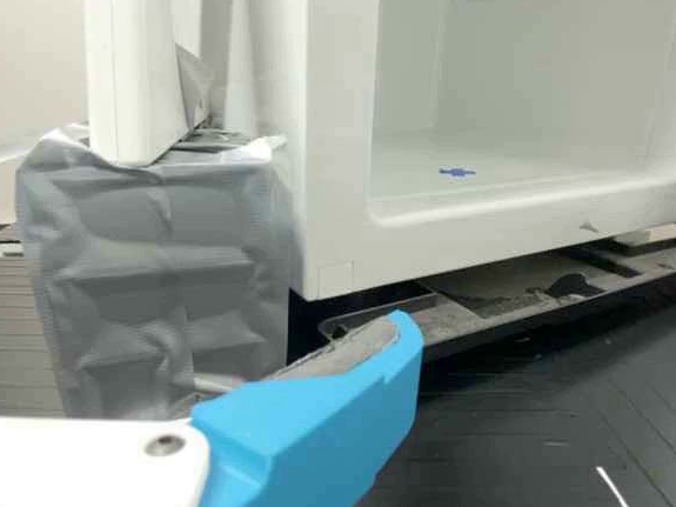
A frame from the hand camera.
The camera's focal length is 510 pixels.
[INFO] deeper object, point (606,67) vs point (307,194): point (606,67)
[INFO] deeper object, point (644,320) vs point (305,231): point (644,320)
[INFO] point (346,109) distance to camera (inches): 8.8
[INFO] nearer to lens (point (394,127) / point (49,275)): point (49,275)
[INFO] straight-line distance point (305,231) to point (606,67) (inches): 12.6
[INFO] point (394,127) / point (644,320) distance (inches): 14.6
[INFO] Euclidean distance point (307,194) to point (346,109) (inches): 1.6
